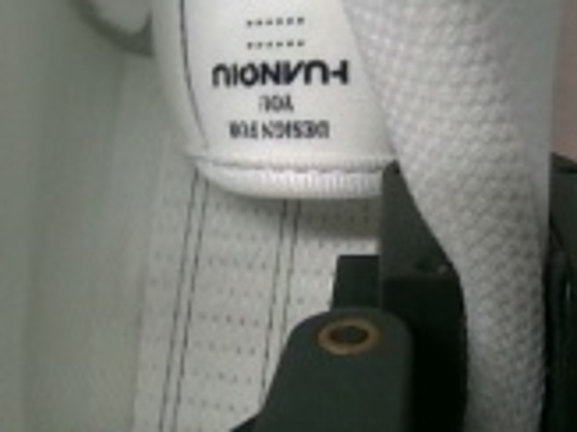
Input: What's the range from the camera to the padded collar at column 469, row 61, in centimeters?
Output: 7.2 centimeters
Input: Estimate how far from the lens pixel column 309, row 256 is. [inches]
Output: 6.1 inches
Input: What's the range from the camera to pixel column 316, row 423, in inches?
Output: 2.4 inches
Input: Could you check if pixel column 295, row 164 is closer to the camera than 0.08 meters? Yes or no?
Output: no
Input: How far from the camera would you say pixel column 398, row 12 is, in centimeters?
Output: 7.2 centimeters
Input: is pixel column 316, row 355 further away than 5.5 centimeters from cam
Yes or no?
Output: yes
